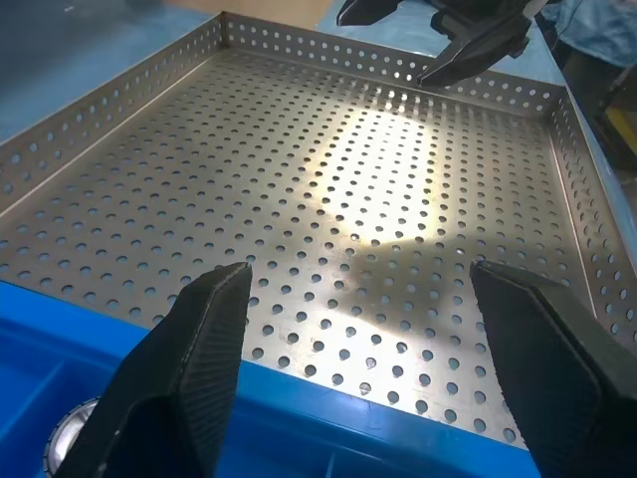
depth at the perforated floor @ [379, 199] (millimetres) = 306
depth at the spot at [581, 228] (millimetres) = 297
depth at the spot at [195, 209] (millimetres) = 277
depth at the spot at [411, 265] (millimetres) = 258
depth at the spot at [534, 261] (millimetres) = 273
